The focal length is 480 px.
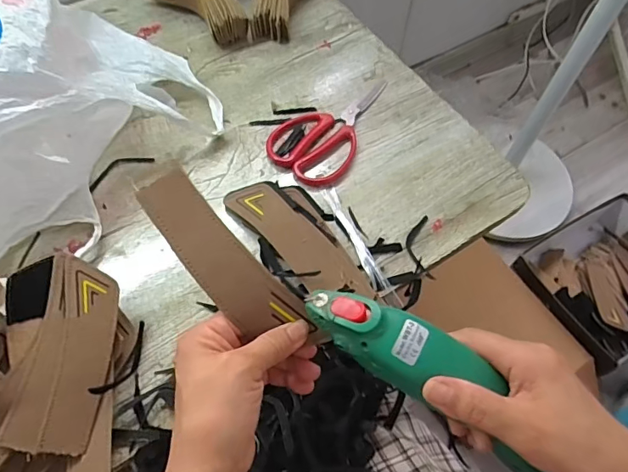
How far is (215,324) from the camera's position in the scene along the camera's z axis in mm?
304

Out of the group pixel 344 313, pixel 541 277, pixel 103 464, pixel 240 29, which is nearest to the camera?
pixel 344 313

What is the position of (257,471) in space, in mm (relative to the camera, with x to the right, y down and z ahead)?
(-44, 186, 379)

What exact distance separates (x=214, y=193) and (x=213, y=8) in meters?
0.268

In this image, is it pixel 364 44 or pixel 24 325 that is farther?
pixel 364 44

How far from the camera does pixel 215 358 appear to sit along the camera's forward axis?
278 mm

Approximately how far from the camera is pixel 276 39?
0.669m

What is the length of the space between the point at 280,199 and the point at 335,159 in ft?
0.317

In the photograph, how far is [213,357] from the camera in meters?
0.279

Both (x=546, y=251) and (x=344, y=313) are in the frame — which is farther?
(x=546, y=251)

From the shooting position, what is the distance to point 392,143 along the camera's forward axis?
22.90 inches

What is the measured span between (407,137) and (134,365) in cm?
39.5

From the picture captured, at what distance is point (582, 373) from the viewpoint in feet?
3.058

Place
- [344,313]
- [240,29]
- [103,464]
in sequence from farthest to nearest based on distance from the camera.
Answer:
[240,29] > [103,464] > [344,313]

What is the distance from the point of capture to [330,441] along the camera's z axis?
395mm

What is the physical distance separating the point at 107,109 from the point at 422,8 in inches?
35.61

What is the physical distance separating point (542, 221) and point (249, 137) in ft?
2.994

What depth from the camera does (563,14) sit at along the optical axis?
1.311 meters

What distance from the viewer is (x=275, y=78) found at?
631mm

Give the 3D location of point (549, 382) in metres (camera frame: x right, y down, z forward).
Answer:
(0.133, 0.083, 0.271)

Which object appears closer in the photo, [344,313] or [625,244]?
[344,313]

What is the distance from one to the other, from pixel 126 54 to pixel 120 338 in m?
0.349

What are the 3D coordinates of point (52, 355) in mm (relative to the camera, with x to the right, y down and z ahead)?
(-209, 95, 384)
